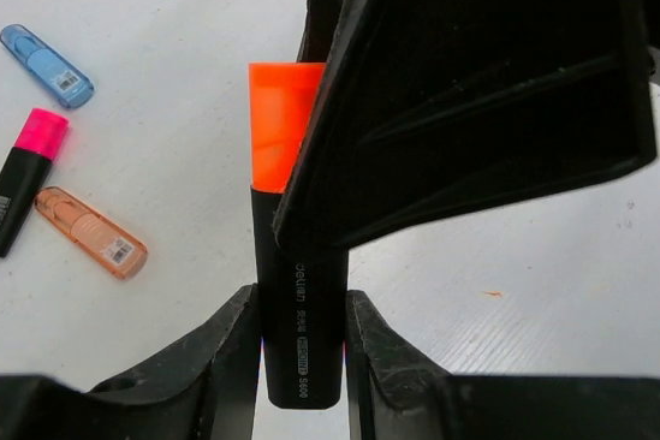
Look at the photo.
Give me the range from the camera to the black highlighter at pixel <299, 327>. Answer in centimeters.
14 centimeters
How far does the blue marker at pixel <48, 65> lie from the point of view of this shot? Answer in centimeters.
34 centimeters
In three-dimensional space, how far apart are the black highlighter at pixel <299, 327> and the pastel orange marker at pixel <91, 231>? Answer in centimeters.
22 centimeters
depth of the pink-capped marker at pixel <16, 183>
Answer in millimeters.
309 millimeters
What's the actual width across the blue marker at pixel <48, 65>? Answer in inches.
1 inch
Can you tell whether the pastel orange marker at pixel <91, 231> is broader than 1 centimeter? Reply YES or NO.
YES
